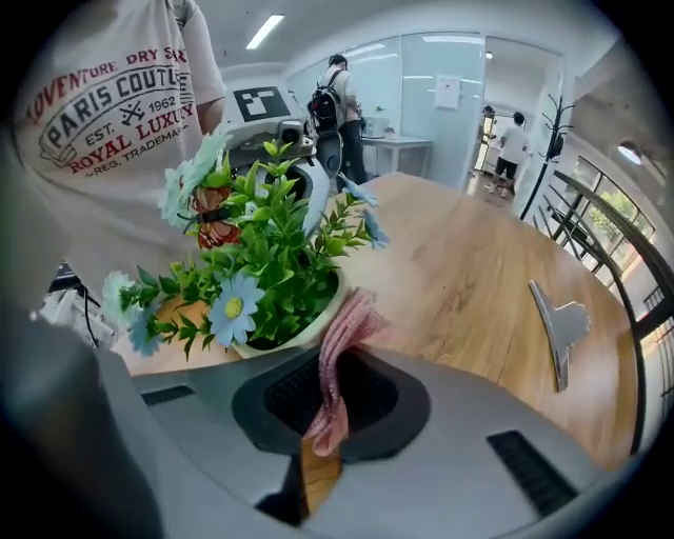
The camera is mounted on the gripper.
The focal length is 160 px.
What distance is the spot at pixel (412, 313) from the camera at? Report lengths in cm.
18 centimetres.
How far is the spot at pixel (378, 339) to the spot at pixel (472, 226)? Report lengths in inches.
13 inches.
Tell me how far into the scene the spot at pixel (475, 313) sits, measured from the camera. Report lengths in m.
0.17 metres.
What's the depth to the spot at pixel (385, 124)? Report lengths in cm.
144 centimetres.
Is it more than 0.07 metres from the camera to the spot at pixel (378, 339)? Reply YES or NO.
YES.
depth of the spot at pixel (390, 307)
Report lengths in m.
0.19 metres.
